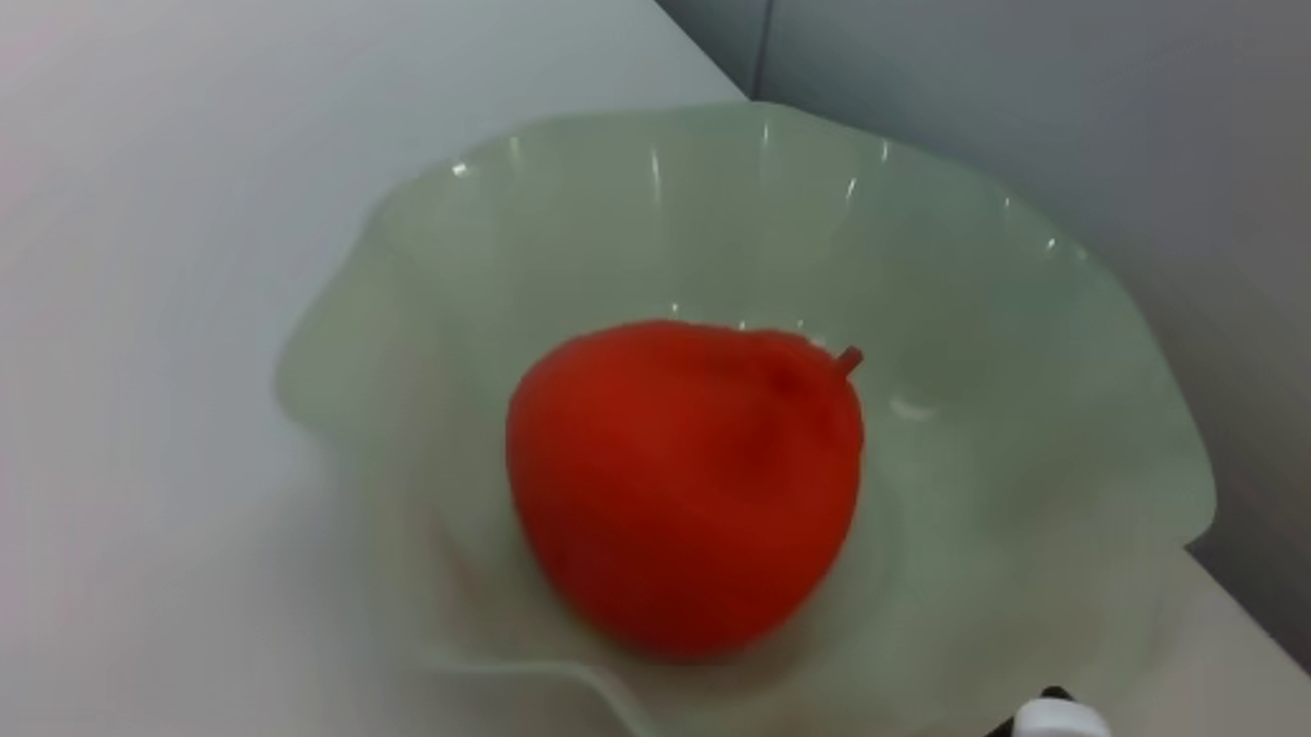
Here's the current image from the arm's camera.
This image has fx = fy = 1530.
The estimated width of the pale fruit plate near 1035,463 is 21 centimetres.
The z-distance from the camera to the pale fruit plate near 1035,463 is 39 centimetres.
